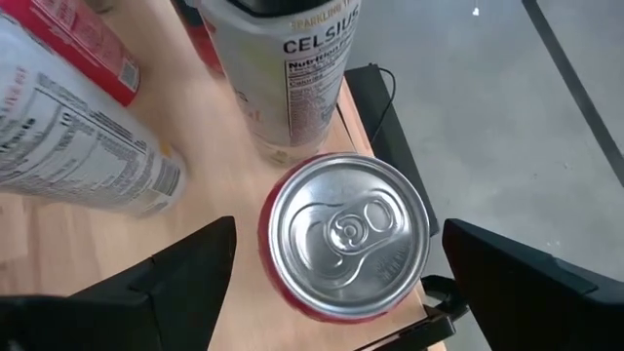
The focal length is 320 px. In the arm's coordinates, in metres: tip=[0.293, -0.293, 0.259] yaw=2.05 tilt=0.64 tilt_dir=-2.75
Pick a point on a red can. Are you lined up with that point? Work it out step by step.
Red can: pixel (346, 234)
Going straight down, the gripper lands at: (347, 229)
Offset right in the image ≈ -0.001 m
Offset up in the image ≈ -0.002 m
Image right, in the arm's axes = (cos(yaw), sin(yaw)) = (cos(2.05), sin(2.05)) = (-0.461, 0.887)
Image up, in the arm's axes = (-sin(yaw), cos(yaw)) = (-0.887, -0.461)
Move = offset right × image right + offset up × image up = -0.001 × (-0.461, 0.887) + (-0.002) × (-0.887, -0.461) = (0.002, 0.000) m
New position = tip + move = (0.293, -0.293) + (0.002, 0.000) = (0.295, -0.293) m
Length of the move = √(0.002² + 0.000²) = 0.002 m
Lined up (within 0.02 m)? 0.002 < 0.02, so yes
